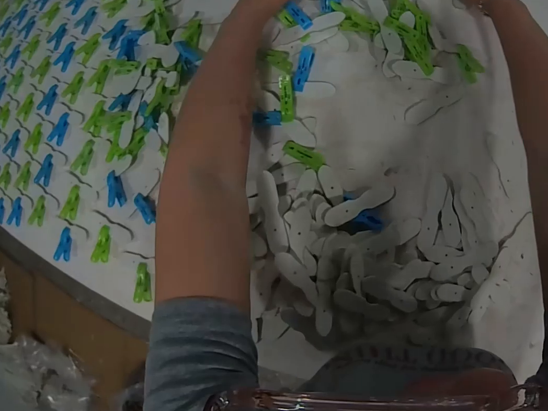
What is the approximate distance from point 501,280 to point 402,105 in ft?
0.840

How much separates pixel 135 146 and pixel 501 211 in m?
0.480

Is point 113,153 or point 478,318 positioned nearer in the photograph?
point 478,318

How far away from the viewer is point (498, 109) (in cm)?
32.5

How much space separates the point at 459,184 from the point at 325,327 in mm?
229

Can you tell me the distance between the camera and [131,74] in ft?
1.321

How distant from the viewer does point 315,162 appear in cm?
34.8

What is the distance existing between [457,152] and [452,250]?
11.9 centimetres

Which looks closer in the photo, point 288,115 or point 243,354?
point 243,354

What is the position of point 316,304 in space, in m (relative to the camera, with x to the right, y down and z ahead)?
(0.042, 0.102, 0.321)

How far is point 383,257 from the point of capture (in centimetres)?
33.4

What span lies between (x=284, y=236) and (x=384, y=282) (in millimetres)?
121

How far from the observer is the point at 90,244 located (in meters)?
0.426

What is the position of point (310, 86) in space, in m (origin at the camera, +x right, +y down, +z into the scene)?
(0.040, -0.143, 0.368)

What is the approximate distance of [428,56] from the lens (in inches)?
13.04

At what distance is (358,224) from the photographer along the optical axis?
0.347m

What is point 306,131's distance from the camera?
364 mm

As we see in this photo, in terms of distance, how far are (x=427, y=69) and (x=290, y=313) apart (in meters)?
0.323

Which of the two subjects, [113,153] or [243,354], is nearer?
[243,354]

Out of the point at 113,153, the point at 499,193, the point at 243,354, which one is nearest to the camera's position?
the point at 243,354

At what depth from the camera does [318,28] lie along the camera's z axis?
33.8 centimetres

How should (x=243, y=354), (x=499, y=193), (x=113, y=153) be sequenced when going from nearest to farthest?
(x=243, y=354)
(x=499, y=193)
(x=113, y=153)

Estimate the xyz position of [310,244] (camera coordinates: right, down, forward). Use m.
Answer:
(0.037, 0.041, 0.330)
